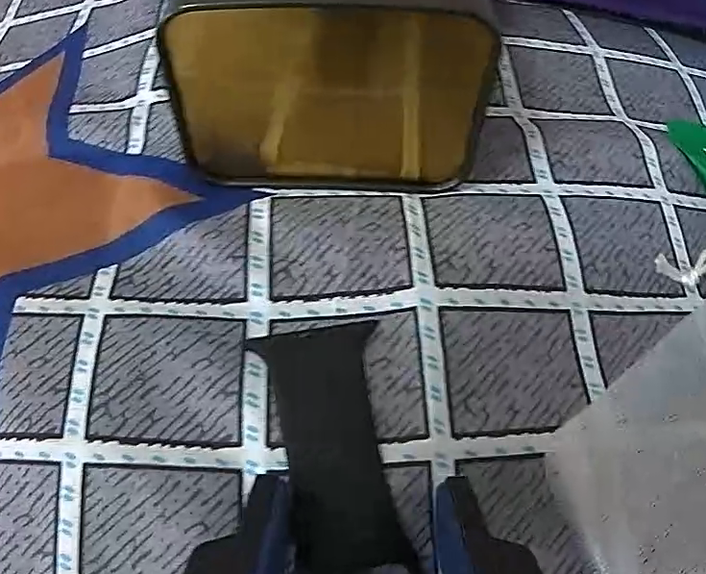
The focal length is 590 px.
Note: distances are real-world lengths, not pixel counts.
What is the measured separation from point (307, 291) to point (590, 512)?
0.288 ft

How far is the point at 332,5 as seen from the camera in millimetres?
118

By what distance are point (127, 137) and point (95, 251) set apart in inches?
1.72

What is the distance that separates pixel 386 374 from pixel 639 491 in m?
0.068

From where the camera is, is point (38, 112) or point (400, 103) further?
point (38, 112)

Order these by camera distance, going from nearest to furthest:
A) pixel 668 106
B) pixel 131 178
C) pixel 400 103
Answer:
pixel 400 103 < pixel 131 178 < pixel 668 106

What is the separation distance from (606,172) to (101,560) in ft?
0.594

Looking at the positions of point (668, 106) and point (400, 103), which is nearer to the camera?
point (400, 103)

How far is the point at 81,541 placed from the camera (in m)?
0.112

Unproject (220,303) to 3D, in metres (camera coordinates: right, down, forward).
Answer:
(-0.033, 0.004, 0.146)

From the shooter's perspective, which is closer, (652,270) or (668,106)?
(652,270)

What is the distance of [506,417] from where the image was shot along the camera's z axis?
0.133 metres

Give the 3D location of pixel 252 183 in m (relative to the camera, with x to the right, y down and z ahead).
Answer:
(-0.029, -0.030, 0.167)

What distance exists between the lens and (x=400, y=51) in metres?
0.128

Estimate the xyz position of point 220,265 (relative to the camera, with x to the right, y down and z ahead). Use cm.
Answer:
(-3.5, -0.6, 15.2)

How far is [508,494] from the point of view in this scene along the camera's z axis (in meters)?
0.123

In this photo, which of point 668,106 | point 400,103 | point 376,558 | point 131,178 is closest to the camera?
point 376,558

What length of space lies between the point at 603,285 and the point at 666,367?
0.029 meters

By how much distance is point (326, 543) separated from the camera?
11.4 centimetres

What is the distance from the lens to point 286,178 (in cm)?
16.7

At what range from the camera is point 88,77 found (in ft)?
0.627

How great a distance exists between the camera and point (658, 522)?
0.120 m

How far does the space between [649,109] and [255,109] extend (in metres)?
0.153
